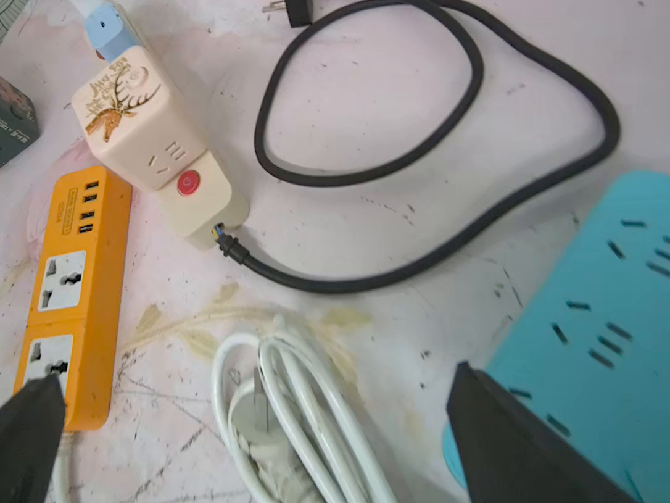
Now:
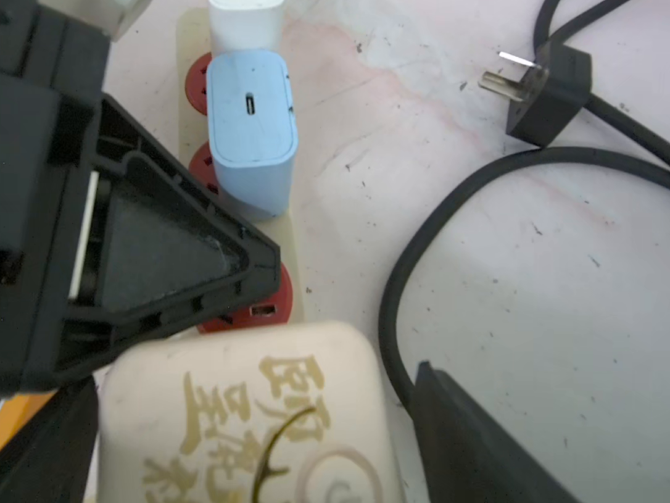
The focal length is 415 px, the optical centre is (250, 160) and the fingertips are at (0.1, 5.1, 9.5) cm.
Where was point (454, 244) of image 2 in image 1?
[285, 96]
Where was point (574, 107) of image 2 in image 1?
out of view
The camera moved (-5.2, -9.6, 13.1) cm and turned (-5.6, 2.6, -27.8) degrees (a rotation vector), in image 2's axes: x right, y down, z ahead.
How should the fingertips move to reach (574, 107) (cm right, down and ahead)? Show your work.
Same point in image 1: out of view, so can't triangulate
Estimated depth: about 17.3 cm
Right of the camera = (x - centre x) * depth / focal length = (574 - 250) * 17.3 / 415 = 13.5 cm
Down from the camera = (y - centre y) * depth / focal length = (107 - 160) * 17.3 / 415 = -2.2 cm
From the fingertips = (right, down, depth) - fingertips = (13.5, -2.2, 17.3) - (0.1, 5.1, 9.5) = (13.4, -7.3, 7.8) cm
Between the fingers? no
